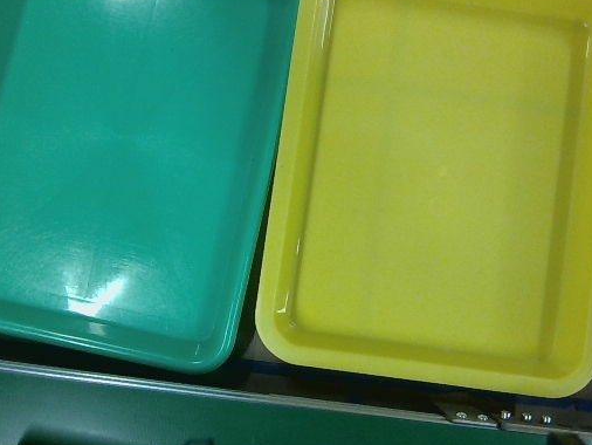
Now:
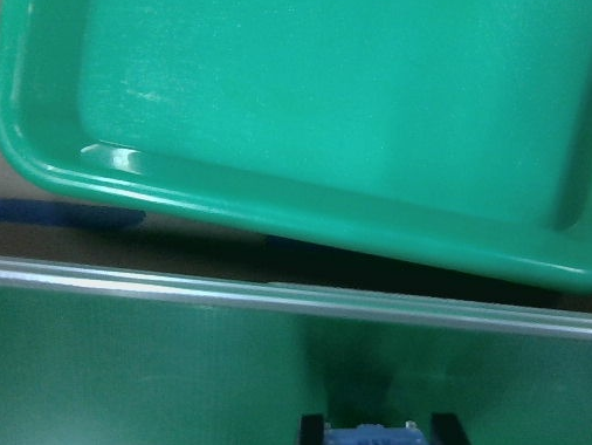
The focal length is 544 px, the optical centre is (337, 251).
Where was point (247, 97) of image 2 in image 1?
[39, 271]
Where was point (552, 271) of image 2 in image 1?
[175, 361]
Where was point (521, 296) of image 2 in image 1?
[180, 377]
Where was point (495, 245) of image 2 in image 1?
[151, 348]
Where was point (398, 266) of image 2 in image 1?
[113, 359]
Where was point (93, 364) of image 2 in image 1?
out of view
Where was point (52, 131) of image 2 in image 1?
out of view
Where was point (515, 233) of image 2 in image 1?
[169, 342]
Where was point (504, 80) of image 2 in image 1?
[168, 264]
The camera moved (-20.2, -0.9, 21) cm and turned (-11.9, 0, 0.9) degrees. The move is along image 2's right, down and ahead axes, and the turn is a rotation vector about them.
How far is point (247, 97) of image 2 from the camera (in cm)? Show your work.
Same point in image 1: (39, 271)
Lens distortion: small
Corrected for the turn = (39, 271) rotated by (11.9, 0, -0.9) degrees = (35, 162)
Disparity in x = 35 - 247 = -212 px
Pixels from centre = 35 - 337 = -302 px
Depth = (focal length * move right - pixels from centre * move ahead) / disparity = (544 * (-20.2) - (-302) * 21) / (-212) = (-10988.8 - (-6342)) / (-212) = -4646.8 / (-212) = 21.9 cm
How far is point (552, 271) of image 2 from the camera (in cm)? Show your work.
Same point in image 1: (175, 361)
Lens distortion: small
Corrected for the turn = (175, 361) rotated by (11.9, 0, -0.9) degrees = (179, 249)
Disparity in x = 179 - 552 = -373 px
Pixels from centre = 179 - 337 = -158 px
Depth = (focal length * move right - pixels from centre * move ahead) / disparity = (544 * (-20.2) - (-158) * 21) / (-373) = (-10988.8 - (-3318)) / (-373) = -7670.8 / (-373) = 20.6 cm
